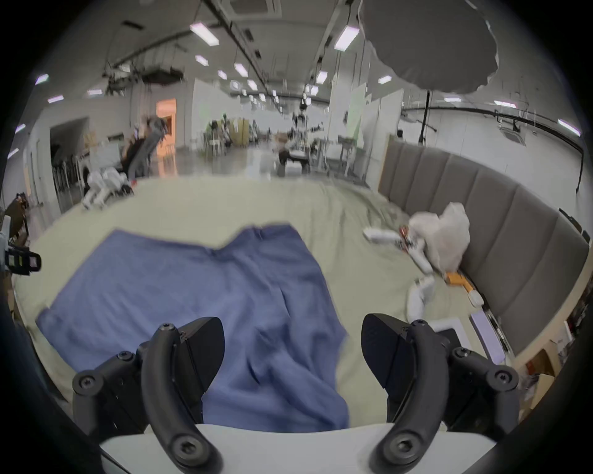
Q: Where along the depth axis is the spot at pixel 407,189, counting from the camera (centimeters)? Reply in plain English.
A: The distance from the camera to the spot at pixel 407,189 is 73.1cm.
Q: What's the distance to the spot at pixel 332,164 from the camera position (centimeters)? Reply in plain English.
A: The spot at pixel 332,164 sits 470.6cm from the camera.
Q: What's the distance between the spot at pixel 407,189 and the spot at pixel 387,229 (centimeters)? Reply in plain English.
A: In the real scene, the spot at pixel 407,189 and the spot at pixel 387,229 are separated by 33.0cm, point to point.
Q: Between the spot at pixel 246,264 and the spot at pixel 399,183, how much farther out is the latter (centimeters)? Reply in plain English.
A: The range offset of the spot at pixel 399,183 beyond the spot at pixel 246,264 is 43.2cm.
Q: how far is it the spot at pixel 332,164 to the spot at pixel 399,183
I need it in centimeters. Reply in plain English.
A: The segment joining the spot at pixel 332,164 and the spot at pixel 399,183 has a length of 434.0cm.
